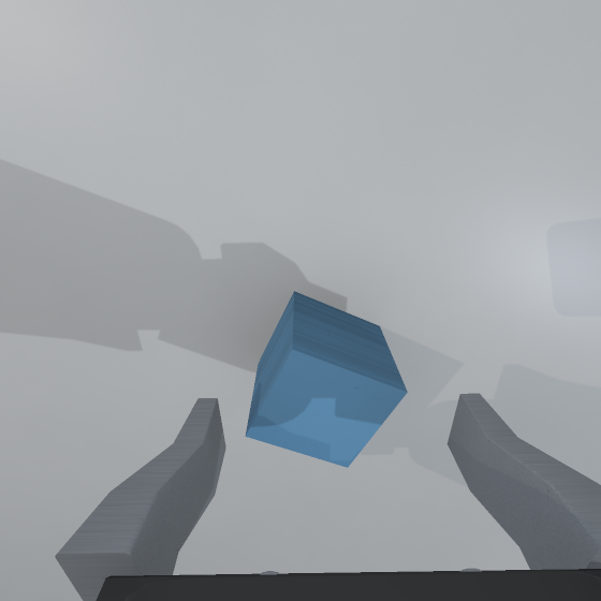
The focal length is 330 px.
Guess how far the cube @ [323, 383] is from the lens. (Unit: mm) Just the number. 99
Assess if pixel [225, 118] is at a larger distance from the camera than pixel [561, 255]. (yes/no) no
Tell me the distance from the viewpoint to pixel [413, 345]. (Unit: mm) Just the number. 139
Give the depth of pixel [240, 516] relative to the camera. (Unit: mm) Just the number. 195
